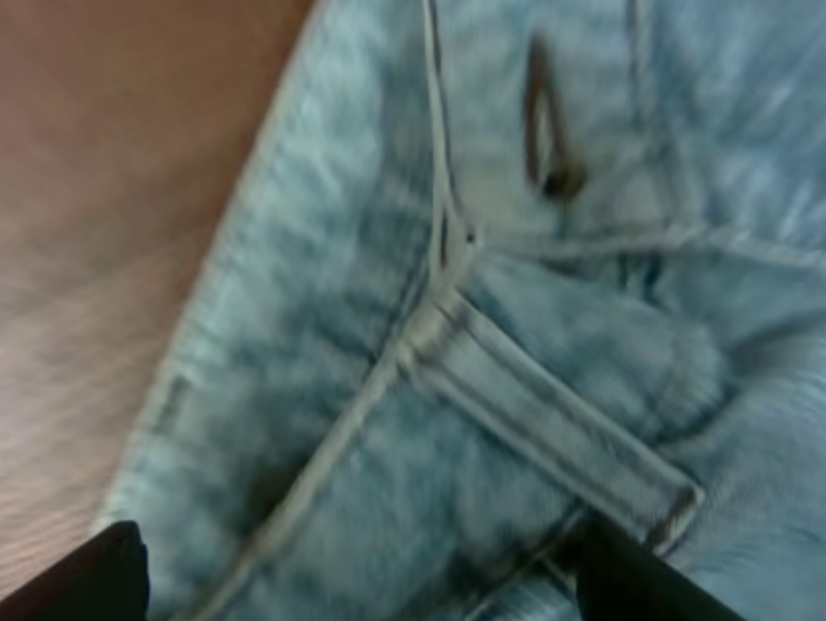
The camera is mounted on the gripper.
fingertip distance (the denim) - 9.6 cm
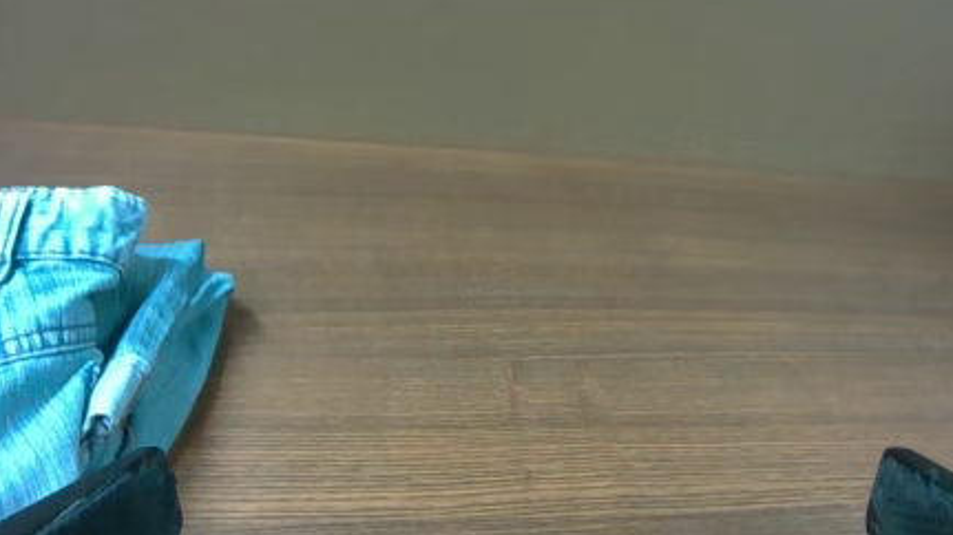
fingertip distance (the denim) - 24.1 cm
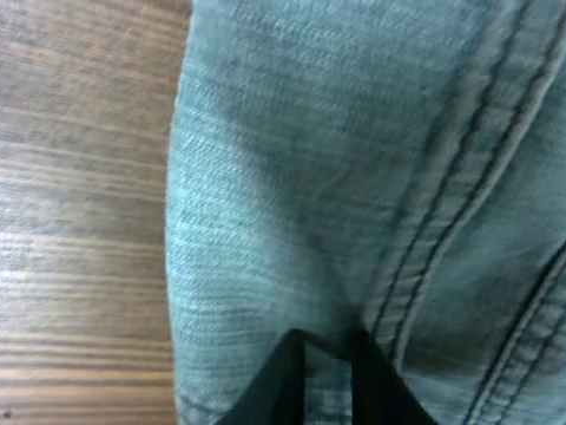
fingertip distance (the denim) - 6.0 cm
